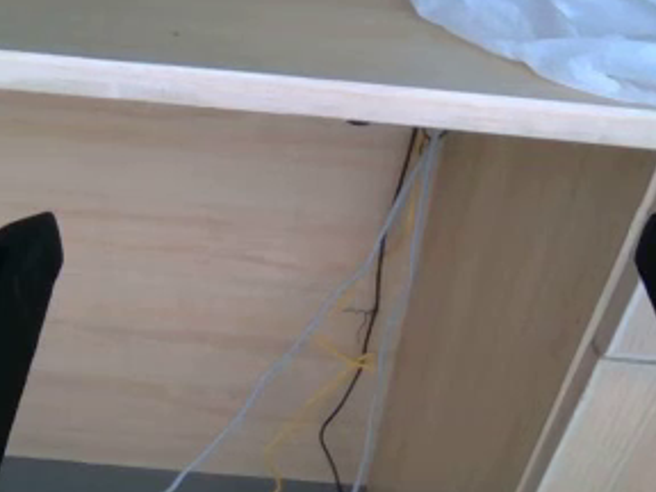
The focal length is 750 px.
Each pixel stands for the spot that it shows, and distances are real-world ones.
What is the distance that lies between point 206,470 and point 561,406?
0.840 metres

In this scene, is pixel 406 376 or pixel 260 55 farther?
pixel 406 376

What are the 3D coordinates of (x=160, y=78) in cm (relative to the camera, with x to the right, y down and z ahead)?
(-7.3, -7.2, 31.9)

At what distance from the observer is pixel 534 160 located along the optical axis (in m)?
0.538

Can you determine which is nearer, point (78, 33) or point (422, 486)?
point (78, 33)

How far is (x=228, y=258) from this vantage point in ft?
3.094

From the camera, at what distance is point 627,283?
40.2cm

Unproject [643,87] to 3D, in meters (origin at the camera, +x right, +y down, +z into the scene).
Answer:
(0.138, -0.069, 0.331)

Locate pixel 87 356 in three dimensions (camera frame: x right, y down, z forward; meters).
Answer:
(-0.350, 0.161, 1.050)

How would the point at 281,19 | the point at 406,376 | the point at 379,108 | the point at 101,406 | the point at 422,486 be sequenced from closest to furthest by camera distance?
the point at 379,108, the point at 281,19, the point at 422,486, the point at 406,376, the point at 101,406

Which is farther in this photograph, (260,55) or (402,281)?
(402,281)

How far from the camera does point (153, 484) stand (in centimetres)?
114.9

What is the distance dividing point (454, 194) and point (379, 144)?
133mm

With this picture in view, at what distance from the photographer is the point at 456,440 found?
26.41 inches

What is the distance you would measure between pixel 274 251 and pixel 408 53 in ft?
1.967

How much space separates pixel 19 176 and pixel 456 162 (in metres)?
0.515

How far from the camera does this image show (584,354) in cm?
43.6

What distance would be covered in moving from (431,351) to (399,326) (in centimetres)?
18.4

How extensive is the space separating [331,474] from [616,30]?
963 mm

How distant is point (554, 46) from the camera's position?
335mm

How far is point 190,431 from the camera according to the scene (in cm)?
113.7

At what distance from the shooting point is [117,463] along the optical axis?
118.7 cm

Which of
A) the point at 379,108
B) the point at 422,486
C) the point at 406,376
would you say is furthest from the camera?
the point at 406,376
